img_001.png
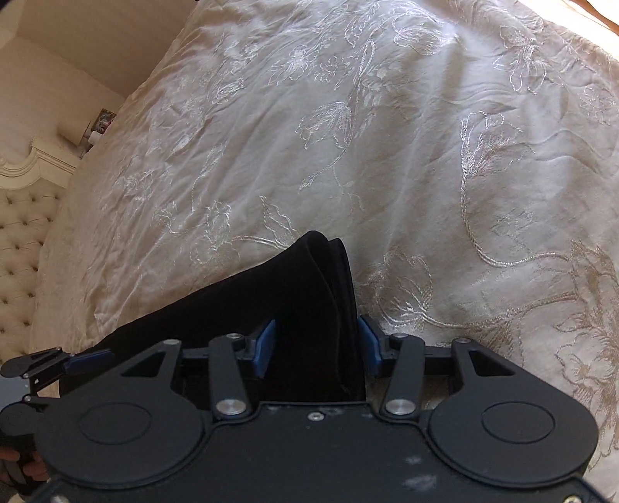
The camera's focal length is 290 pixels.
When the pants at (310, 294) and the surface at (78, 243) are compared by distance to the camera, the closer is the pants at (310, 294).
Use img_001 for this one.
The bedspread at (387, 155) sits 15 cm from the camera.
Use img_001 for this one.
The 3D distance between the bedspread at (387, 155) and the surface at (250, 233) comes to 11 cm.
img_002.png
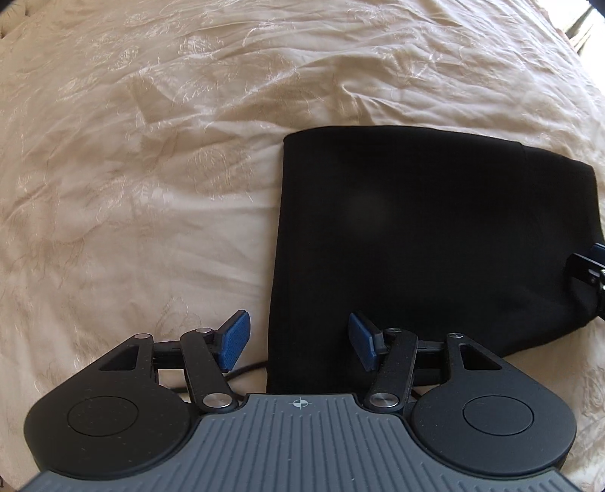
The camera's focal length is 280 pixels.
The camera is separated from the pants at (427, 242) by 18 cm.
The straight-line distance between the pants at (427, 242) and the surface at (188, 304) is 17 cm.
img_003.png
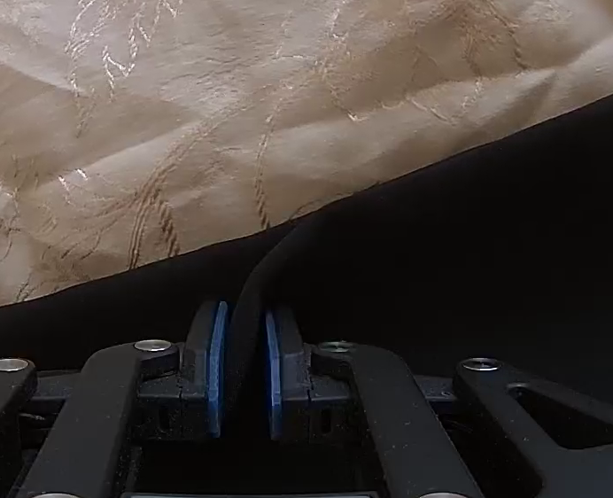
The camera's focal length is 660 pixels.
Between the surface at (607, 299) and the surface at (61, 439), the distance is 11 cm.
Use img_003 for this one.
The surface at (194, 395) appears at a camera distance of 10 cm.
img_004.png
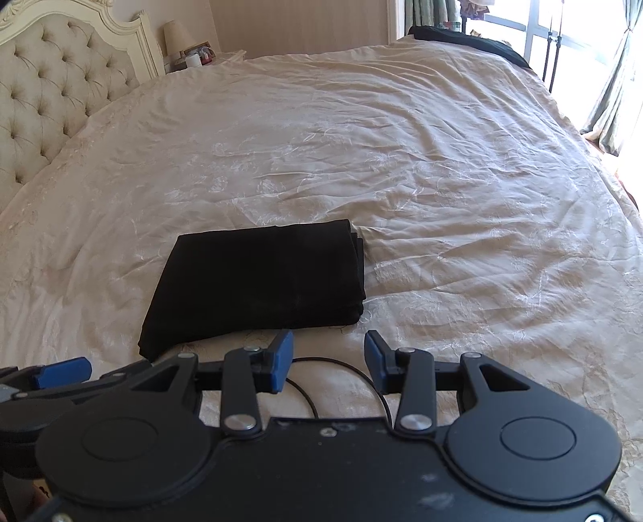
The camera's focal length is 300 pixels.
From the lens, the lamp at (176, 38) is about 133 cm away.
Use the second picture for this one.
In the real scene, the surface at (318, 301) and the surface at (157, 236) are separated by 13 cm, point to point.
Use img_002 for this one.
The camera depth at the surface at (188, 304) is 18 cm.
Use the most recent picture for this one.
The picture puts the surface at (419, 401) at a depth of 6 cm.
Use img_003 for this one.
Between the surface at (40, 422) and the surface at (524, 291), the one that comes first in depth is the surface at (40, 422).
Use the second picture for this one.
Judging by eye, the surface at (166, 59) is 24 cm from the camera.
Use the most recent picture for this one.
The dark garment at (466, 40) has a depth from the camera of 87 cm.
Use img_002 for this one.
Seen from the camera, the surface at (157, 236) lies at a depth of 19 cm.
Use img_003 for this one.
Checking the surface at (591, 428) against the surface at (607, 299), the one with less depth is the surface at (591, 428).
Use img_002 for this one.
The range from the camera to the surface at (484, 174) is 18 cm.
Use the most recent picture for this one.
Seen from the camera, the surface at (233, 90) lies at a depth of 96 cm.
